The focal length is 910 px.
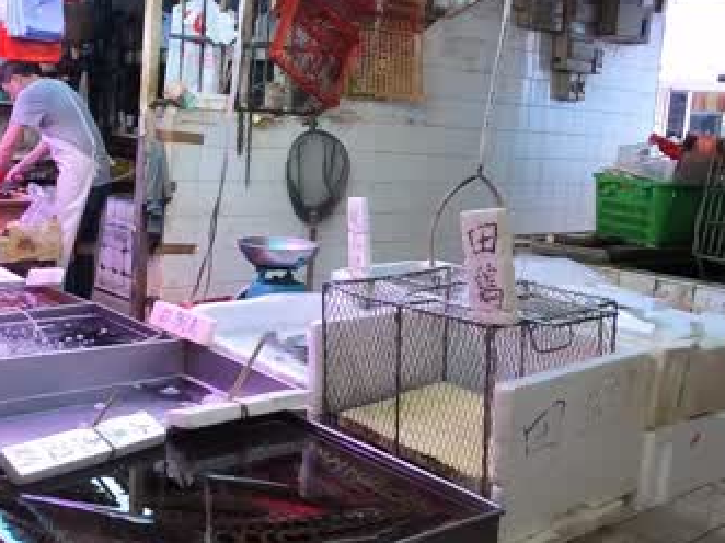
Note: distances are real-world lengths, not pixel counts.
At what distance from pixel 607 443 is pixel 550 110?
198 inches

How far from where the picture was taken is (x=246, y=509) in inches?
62.1

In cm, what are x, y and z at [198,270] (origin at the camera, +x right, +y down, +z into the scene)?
(-94, -1, 512)

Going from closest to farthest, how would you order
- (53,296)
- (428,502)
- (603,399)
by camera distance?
(428,502) < (603,399) < (53,296)

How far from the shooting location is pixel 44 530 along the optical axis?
1390 millimetres

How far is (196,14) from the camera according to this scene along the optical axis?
16.5ft

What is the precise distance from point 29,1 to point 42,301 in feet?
10.7

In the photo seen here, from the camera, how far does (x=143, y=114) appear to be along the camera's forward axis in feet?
15.7

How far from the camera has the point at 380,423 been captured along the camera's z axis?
2051 mm

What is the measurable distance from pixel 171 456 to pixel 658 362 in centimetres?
112

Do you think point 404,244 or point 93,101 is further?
point 93,101

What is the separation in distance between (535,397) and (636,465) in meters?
0.54

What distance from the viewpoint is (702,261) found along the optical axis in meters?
4.76

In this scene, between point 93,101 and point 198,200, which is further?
point 93,101

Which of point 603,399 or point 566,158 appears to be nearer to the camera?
point 603,399

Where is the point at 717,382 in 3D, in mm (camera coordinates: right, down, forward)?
(890, 278, 2416)

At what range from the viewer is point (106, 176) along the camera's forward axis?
596 centimetres

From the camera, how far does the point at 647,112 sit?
7572 millimetres

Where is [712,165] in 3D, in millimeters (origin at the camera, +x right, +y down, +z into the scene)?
(1817, -560, 4948)

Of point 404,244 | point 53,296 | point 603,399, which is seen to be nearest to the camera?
point 603,399

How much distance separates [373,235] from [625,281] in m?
1.73

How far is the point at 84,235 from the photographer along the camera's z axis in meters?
6.13

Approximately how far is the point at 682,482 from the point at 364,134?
365 centimetres
